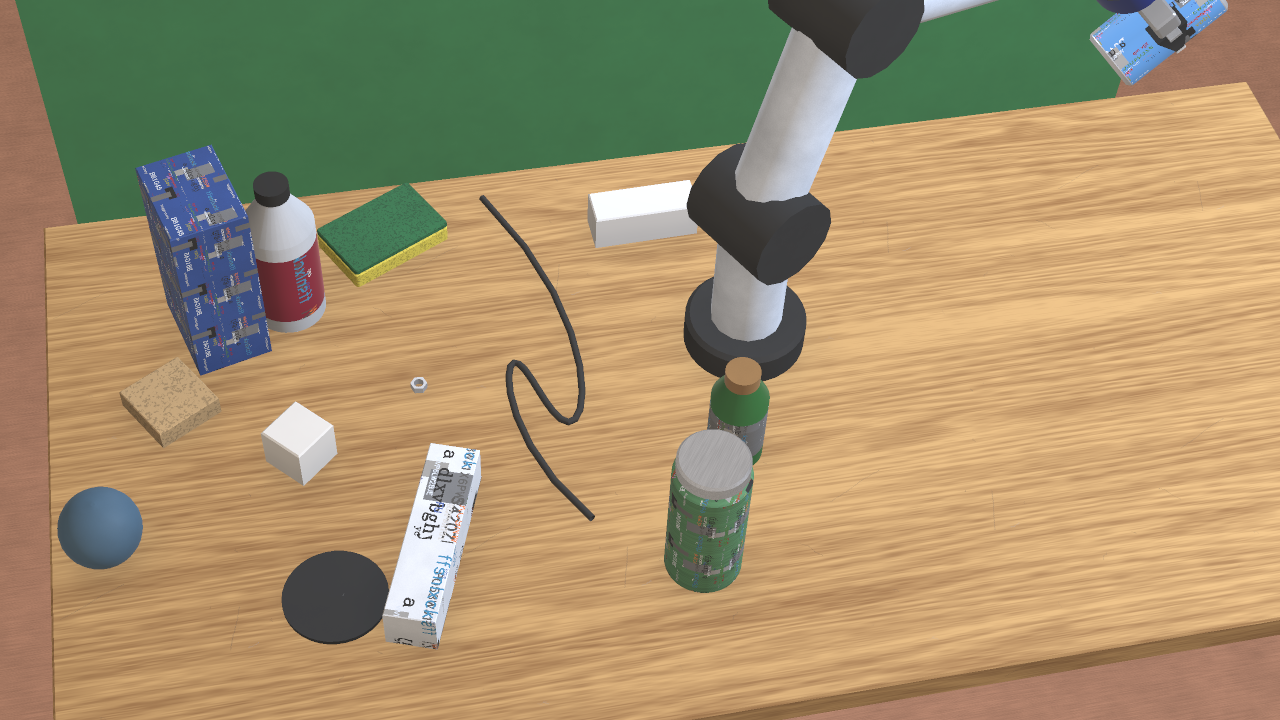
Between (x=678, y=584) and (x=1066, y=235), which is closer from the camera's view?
(x=678, y=584)

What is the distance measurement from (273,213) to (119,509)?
0.28 m

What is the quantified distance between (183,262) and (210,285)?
1.63 inches

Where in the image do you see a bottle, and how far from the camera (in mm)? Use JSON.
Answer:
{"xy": [286, 255], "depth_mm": 1650}

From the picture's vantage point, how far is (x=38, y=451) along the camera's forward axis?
2.72m

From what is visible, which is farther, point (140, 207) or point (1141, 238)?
point (140, 207)

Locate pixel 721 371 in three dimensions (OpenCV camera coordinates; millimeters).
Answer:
(72, 10, 1701)

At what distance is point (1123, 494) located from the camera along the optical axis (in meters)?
1.65

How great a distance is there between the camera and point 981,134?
75.66 inches

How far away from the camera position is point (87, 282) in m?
1.76

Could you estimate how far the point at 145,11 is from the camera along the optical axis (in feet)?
6.35

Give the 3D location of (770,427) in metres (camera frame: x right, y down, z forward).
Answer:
(0.114, 0.059, 1.681)

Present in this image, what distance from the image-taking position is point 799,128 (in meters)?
1.53

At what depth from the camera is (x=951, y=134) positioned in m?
1.92

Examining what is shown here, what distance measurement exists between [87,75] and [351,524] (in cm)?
66.5

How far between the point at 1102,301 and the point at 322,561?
75.7 cm

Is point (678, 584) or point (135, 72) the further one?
point (135, 72)

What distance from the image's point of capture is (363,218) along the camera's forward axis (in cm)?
178.6

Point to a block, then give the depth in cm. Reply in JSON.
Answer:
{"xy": [299, 443], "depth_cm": 159.8}
